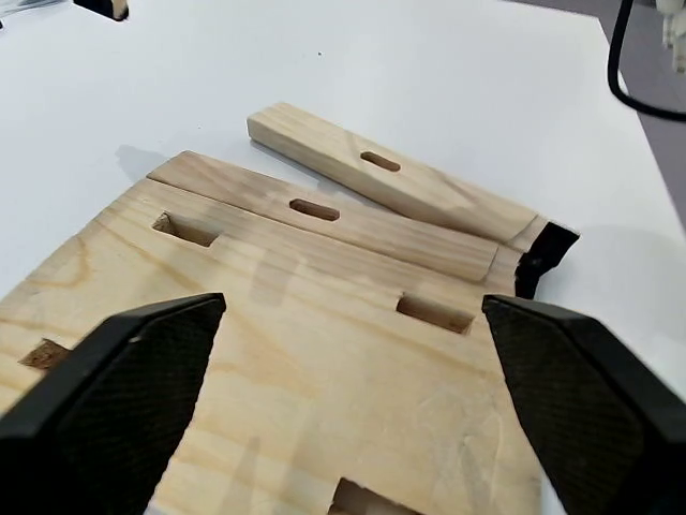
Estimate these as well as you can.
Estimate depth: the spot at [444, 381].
136mm, roughly.

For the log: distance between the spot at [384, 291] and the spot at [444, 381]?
50mm

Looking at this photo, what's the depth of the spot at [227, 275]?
Maybe 162mm.

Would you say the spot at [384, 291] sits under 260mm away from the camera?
Yes.

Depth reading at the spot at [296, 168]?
I'd estimate 246mm.

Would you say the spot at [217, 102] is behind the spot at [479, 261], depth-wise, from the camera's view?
Yes.

